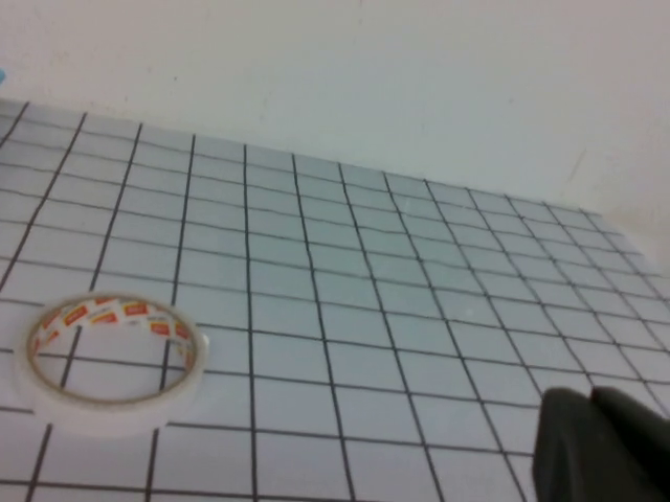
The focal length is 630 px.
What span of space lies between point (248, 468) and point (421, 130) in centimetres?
47.6

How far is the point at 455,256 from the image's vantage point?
58.9 cm

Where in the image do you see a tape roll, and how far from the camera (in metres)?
(105,362), 0.354 metres

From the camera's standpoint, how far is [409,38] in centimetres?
63.9

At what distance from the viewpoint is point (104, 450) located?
0.996ft

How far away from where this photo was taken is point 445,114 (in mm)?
693

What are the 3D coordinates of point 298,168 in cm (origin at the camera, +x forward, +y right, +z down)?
(64.5, -2.9, -9.2)

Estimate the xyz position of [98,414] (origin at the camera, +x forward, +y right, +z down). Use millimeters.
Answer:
(301, -108, 74)

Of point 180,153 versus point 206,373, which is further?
point 180,153

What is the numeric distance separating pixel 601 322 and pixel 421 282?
0.176 metres

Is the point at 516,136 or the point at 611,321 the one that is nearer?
the point at 611,321

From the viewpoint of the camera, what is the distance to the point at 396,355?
1.433 ft

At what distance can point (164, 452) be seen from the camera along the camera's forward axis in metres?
0.312

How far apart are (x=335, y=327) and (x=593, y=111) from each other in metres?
0.462

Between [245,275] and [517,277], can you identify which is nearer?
[245,275]

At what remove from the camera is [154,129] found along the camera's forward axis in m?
0.625

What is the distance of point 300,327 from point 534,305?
238 millimetres

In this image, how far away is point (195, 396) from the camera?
1.139 ft
